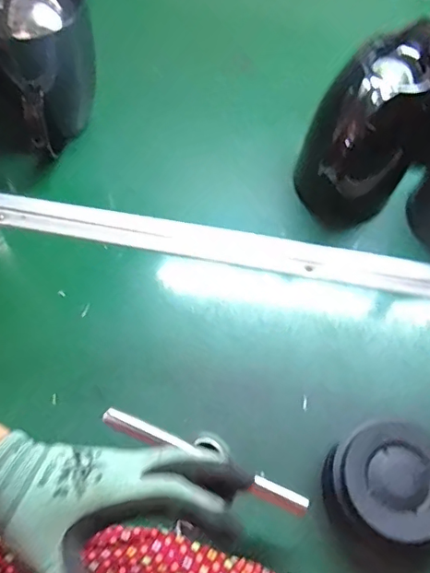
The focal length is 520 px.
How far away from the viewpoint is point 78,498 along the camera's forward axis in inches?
12.14

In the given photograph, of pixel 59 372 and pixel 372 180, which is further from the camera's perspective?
pixel 372 180

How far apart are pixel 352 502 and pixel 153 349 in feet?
0.834

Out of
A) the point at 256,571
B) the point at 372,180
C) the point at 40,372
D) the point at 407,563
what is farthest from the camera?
the point at 372,180

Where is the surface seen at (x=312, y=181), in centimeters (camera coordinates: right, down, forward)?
(12.1, -12.9, 65.4)

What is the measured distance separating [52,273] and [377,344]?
15.26 inches

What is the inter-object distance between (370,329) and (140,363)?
26.8 cm

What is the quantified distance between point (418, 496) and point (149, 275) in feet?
1.189

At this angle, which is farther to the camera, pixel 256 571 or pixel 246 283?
pixel 246 283

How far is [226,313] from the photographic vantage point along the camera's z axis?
59.7cm

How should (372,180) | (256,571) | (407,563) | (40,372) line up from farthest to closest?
1. (372,180)
2. (40,372)
3. (407,563)
4. (256,571)

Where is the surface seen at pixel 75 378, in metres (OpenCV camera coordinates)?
(-0.152, 0.101, 0.553)

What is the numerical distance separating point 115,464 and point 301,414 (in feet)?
0.902

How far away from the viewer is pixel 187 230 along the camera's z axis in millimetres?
648

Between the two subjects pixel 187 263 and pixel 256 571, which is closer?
pixel 256 571

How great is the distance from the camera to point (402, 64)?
1.768 feet

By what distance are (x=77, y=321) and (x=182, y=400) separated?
0.150 metres

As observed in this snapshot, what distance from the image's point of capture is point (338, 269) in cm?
63.4

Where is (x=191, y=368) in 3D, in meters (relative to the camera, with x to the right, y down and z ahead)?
(-0.026, 0.090, 0.561)

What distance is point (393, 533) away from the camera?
1.552 feet

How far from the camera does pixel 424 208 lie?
652 millimetres

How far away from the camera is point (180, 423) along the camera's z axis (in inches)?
21.00

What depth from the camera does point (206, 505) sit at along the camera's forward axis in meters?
0.317
